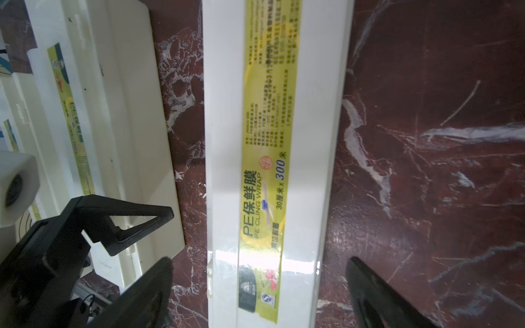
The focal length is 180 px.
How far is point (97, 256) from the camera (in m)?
0.25
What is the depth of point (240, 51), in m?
0.11
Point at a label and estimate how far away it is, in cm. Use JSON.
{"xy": [272, 23], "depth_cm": 9.6}
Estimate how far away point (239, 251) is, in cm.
13.0
